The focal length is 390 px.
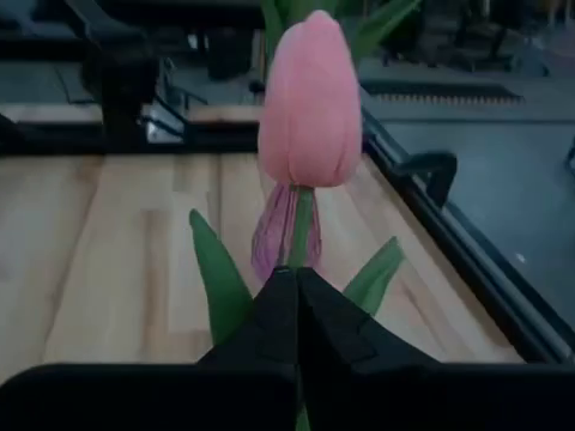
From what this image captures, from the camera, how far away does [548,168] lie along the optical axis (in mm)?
2552

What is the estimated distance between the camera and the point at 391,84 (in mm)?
3593

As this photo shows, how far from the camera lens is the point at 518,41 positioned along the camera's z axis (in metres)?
4.403

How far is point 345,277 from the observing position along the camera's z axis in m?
0.392

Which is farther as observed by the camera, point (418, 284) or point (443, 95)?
point (443, 95)

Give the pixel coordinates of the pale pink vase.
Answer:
[286, 240]

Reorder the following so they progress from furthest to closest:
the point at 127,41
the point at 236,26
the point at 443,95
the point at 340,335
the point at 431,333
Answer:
1. the point at 443,95
2. the point at 236,26
3. the point at 127,41
4. the point at 431,333
5. the point at 340,335

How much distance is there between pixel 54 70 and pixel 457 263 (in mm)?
849

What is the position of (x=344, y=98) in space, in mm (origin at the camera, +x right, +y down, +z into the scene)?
(17, -35, 118)

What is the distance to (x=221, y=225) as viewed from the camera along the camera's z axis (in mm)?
434

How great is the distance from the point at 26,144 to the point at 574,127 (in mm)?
3739

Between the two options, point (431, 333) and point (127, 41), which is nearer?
point (431, 333)

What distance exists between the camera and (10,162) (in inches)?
19.13

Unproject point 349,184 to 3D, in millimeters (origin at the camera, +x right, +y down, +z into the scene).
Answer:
(82, -41, 534)

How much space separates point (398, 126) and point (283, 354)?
9.803ft

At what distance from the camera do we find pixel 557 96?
3.741 meters

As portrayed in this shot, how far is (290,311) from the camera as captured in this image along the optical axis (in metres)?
0.076

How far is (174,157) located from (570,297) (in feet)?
5.713
